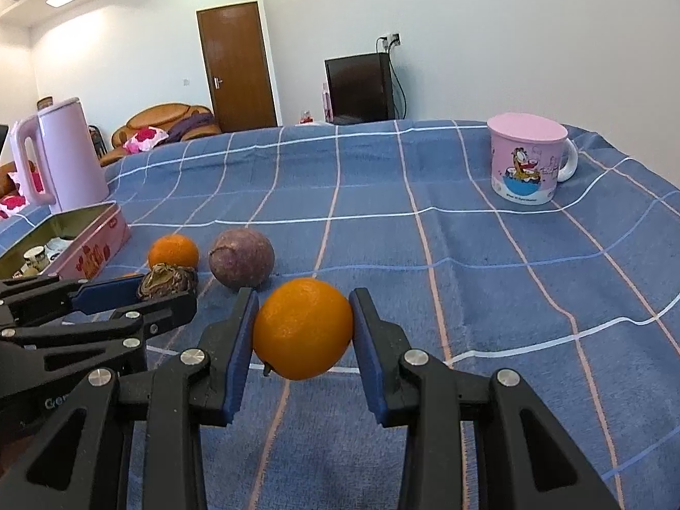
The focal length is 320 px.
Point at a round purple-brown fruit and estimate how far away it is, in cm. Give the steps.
Pixel: (241, 256)
Edge pixels: (209, 262), (274, 255)
Span in the image = sqrt((274 - 209)^2 + (262 - 255)^2) = 65 px
True span: about 4.8 cm
Depth = focal length * true span / span in the image = 320 * 4.8 / 65 = 23.6 cm
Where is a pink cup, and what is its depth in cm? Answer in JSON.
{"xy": [529, 144], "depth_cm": 25.4}
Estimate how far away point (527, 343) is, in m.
0.135
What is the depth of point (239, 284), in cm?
22.4
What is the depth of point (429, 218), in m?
0.284
